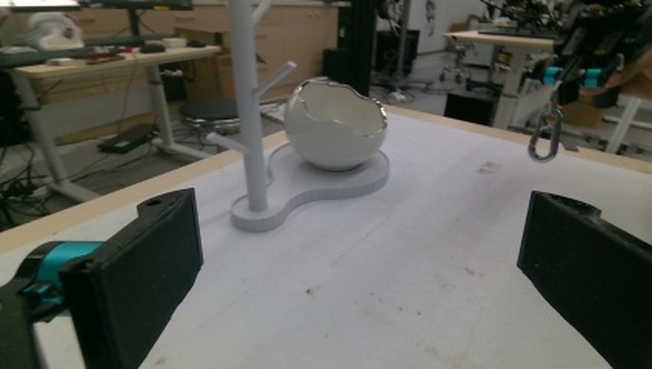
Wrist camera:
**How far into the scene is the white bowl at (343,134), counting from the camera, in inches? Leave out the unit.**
15.0

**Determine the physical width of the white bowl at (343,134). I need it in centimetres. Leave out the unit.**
12.2

